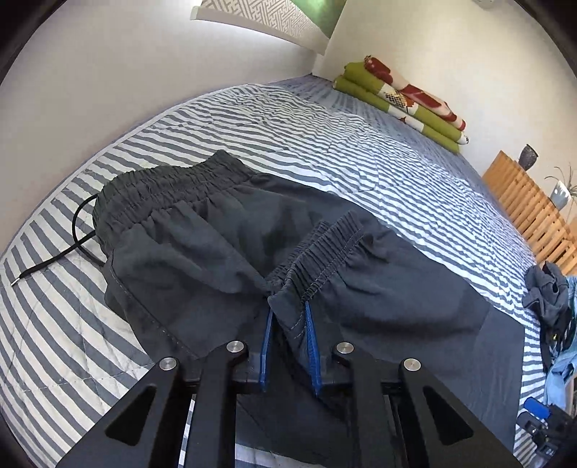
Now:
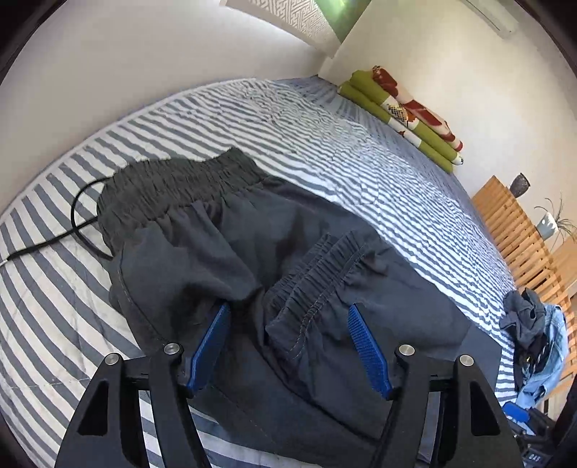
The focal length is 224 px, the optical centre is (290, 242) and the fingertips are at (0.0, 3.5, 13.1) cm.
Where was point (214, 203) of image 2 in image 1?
[199, 203]
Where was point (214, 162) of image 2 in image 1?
[200, 166]
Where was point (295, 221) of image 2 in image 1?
[284, 214]
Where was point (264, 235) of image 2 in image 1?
[251, 229]
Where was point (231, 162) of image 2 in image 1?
[217, 164]
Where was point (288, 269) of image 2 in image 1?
[280, 261]
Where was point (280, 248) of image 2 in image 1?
[271, 241]
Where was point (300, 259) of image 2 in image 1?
[293, 249]
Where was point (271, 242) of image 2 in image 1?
[259, 236]
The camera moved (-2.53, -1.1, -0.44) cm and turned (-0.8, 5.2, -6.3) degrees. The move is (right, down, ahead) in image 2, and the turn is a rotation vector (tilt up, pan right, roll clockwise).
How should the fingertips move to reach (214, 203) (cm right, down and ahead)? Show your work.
In image 1: (199, 203)
Lens distortion: too large to triangulate
Estimated depth ≈ 15.3 cm
Right of the camera ≈ -5.5 cm
Down from the camera ≈ -2.8 cm
Offset = (right, down, depth) − fingertips = (-5.5, -2.8, 15.3) − (0.0, 3.5, 13.1) = (-5.5, -6.3, 2.2) cm
Is that point where the fingertips would close? no
